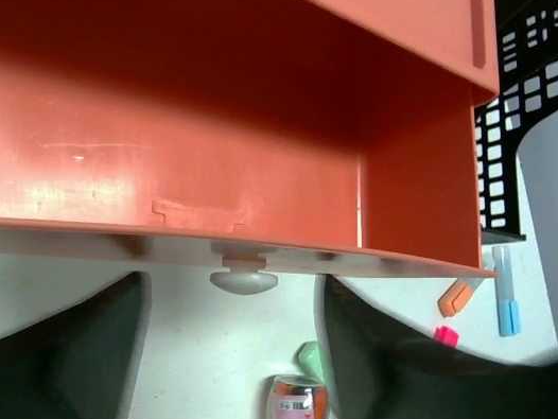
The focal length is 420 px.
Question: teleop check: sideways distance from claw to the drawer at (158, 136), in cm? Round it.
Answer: Left by 3 centimetres

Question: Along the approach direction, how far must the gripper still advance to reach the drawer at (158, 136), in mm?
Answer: 51 millimetres

